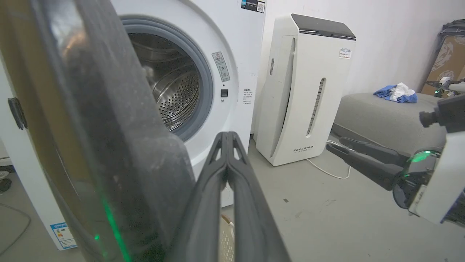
longest dimension the thing at (309, 90) Looks like 740 mm.
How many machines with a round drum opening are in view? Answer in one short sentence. There is one machine with a round drum opening.
The thing at (309, 90): how wide? Around 413 mm across.
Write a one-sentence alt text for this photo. A gripper points toward a white washing machine and a tall white appliance standing on a grey floor.
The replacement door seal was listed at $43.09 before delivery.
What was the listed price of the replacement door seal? $43.09 before delivery
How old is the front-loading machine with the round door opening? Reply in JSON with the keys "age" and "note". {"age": null, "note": "The photo can't show how old the machine is."}
